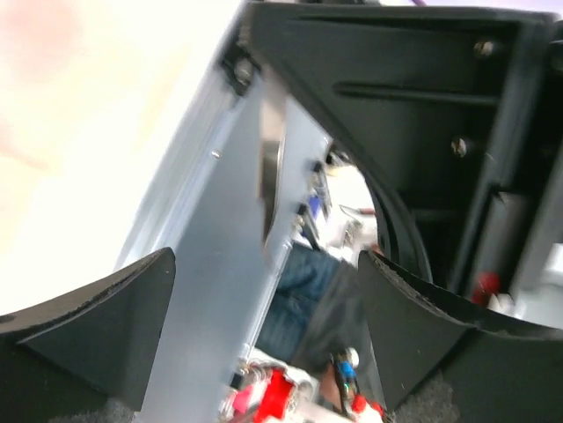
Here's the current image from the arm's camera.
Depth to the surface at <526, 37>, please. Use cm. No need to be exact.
9 cm
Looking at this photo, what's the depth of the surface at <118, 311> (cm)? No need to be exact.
10 cm
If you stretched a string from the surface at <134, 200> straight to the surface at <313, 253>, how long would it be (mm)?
802 mm
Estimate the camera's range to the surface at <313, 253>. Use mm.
1067 mm
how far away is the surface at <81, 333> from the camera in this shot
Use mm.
79 mm
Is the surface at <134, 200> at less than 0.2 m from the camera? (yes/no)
no
